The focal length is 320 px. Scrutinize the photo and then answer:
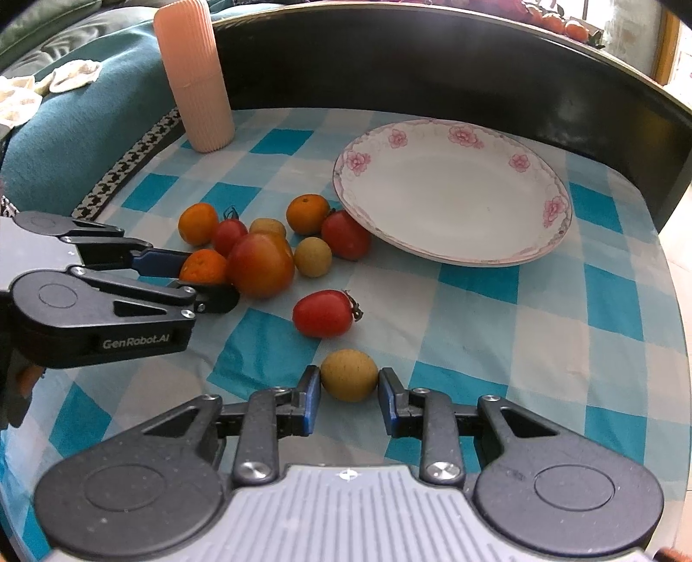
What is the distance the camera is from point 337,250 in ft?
0.68

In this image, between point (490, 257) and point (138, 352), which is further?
point (490, 257)

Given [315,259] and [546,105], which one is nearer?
[315,259]

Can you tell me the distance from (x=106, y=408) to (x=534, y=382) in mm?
271

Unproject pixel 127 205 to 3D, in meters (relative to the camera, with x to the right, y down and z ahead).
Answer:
(-0.237, -0.102, 0.277)

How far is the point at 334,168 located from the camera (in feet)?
0.73

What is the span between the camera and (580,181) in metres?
0.25

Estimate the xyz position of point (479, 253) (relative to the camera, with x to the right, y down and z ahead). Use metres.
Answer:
(0.087, -0.031, 0.198)

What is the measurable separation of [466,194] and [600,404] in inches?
7.28

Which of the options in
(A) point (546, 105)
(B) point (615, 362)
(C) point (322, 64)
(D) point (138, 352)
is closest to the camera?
(D) point (138, 352)

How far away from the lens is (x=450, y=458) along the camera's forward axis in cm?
6.1

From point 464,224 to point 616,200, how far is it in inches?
7.70

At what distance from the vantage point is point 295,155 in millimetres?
297

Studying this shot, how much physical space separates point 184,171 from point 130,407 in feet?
0.84

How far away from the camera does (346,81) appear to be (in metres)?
0.30

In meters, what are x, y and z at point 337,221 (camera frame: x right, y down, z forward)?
(-0.006, -0.051, 0.203)

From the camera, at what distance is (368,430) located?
15.5 centimetres

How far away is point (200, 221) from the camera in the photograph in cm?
21.9

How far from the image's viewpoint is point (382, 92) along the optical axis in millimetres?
304

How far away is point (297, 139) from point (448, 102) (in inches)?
6.70

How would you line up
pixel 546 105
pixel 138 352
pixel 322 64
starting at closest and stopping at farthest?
1. pixel 138 352
2. pixel 546 105
3. pixel 322 64

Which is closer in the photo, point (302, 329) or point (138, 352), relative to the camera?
point (138, 352)

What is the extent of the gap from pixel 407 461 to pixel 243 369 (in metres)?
0.10
